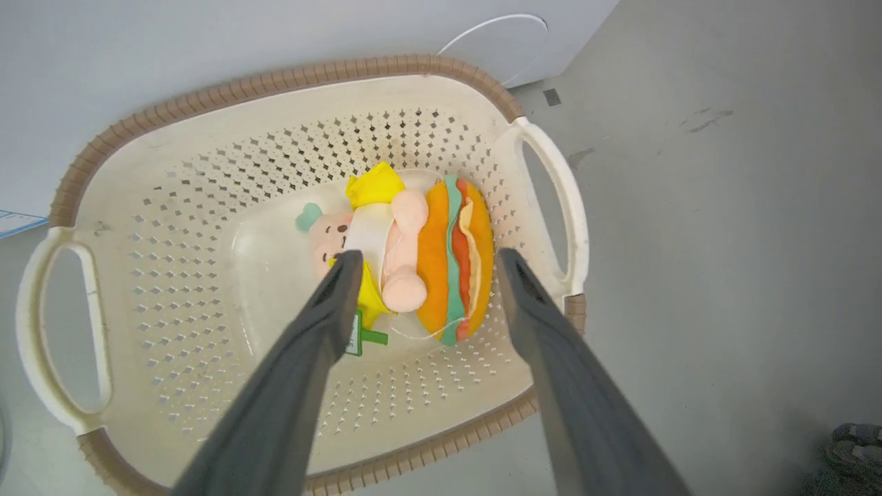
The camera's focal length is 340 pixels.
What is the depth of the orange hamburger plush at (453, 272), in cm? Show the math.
True span: about 14.1 cm
Edge pixels: (449, 344), (459, 179)
Apparent span = sqrt((459 - 449)^2 + (344 - 179)^2) = 165 px
Depth = focal length * true span / apparent span = 340 * 14.1 / 165 = 29.1 cm
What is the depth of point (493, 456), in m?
0.34
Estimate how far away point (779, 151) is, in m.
0.41
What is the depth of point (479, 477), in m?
0.33
